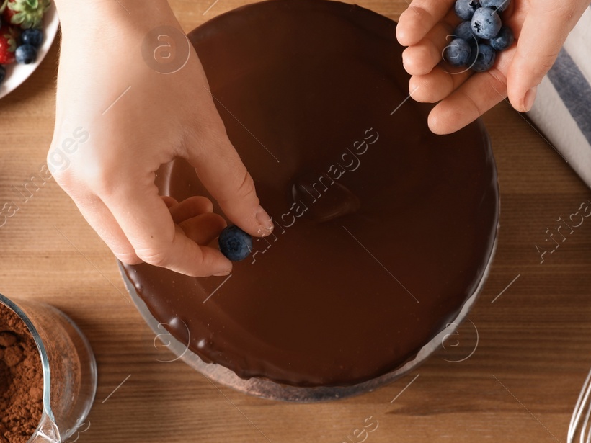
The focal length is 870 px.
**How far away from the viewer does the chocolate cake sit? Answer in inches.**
17.2

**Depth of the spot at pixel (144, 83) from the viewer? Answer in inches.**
15.0

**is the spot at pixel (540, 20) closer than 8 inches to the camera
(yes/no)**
No.

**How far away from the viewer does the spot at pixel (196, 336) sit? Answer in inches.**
16.9

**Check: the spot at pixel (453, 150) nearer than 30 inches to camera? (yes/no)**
Yes.

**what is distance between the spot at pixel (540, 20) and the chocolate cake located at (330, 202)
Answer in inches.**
5.3

